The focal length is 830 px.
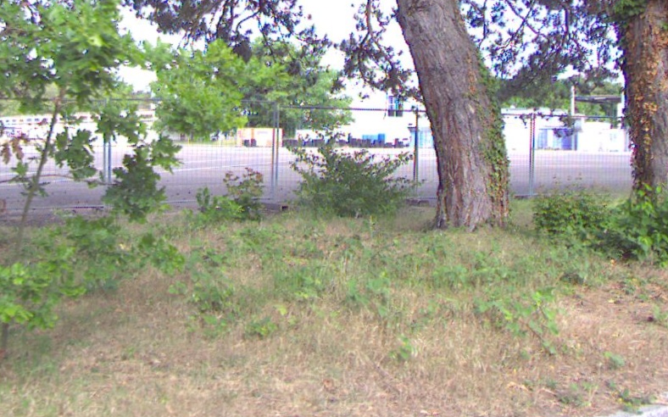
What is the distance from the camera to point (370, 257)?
26.4 ft

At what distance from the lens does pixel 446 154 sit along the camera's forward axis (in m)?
10.2

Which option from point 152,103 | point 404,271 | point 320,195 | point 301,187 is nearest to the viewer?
point 152,103

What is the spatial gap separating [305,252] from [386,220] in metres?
4.07

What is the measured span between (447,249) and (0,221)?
21.8 feet

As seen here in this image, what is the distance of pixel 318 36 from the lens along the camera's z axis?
16.2 metres

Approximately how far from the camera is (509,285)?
6690mm

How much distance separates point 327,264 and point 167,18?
33.8ft

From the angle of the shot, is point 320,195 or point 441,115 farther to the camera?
point 320,195

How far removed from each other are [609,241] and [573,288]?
70.7 inches

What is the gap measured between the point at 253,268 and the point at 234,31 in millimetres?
9552

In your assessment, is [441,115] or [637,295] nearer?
[637,295]

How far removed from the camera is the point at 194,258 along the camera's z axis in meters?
7.65

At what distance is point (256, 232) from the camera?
8988 millimetres

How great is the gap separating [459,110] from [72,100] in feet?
22.7

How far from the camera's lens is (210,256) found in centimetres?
768

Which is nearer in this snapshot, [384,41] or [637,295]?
[637,295]

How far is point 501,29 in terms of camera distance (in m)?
15.8

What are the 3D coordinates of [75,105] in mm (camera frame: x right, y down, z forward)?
(-1263, -480, 3935)

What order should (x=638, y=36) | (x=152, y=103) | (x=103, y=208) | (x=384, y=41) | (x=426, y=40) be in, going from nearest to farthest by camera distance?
(x=152, y=103)
(x=103, y=208)
(x=638, y=36)
(x=426, y=40)
(x=384, y=41)

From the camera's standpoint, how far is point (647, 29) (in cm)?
912

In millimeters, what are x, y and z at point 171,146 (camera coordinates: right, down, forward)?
(-844, -307, 4257)

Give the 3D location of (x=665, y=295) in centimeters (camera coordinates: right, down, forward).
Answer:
(251, 62, 712)
